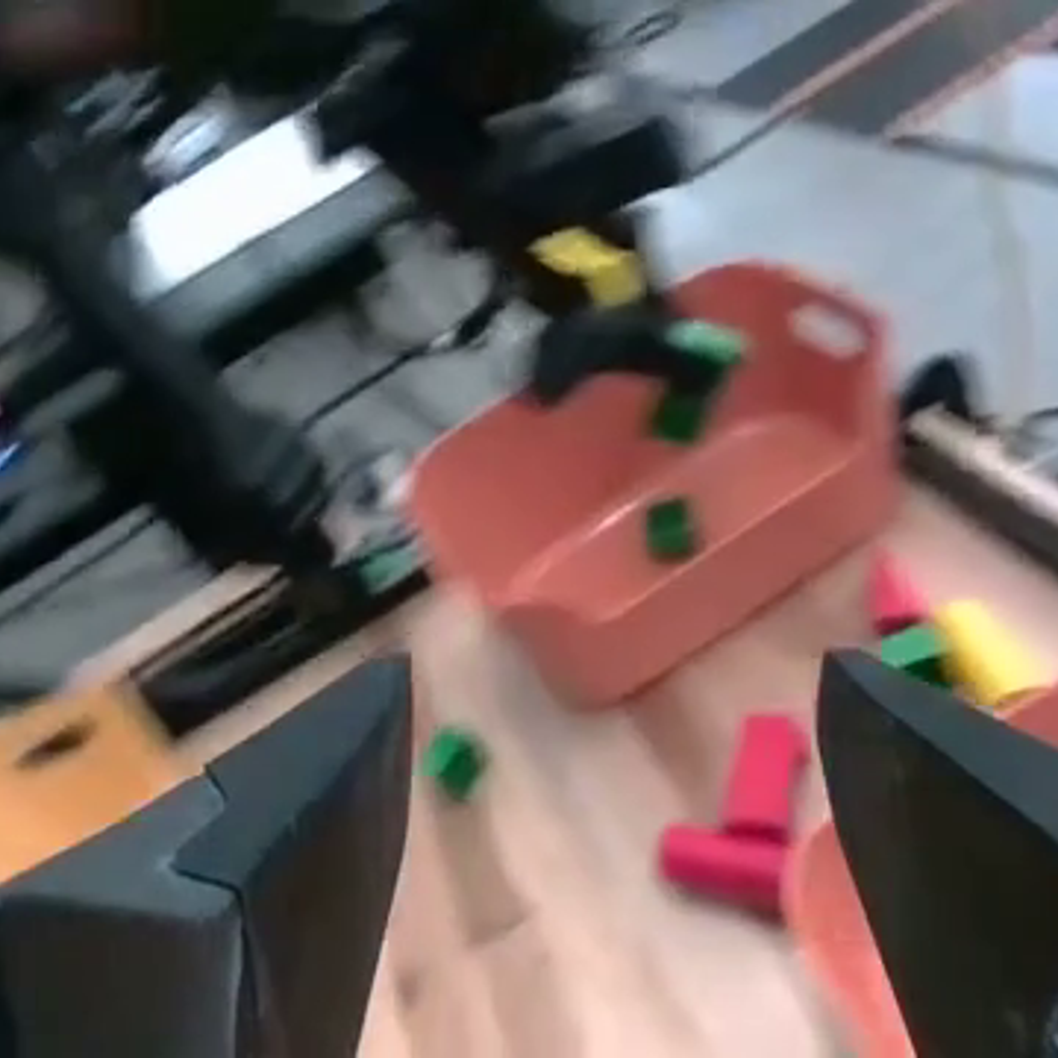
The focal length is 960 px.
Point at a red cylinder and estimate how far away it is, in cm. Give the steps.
Location: (771, 759)
Edges: (753, 836), (780, 716)
Apparent span = √((780 − 753)² + (836 − 716)²) = 123 px
Actual span ≈ 6.1 cm
Distance = focal length × actual span / apparent span = 960 × 6.1 / 123 = 47.6 cm
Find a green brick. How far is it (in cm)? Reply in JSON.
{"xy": [456, 753], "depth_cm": 55.0}
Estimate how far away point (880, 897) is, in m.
0.09
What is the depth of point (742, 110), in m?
3.17
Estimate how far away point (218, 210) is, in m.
1.05
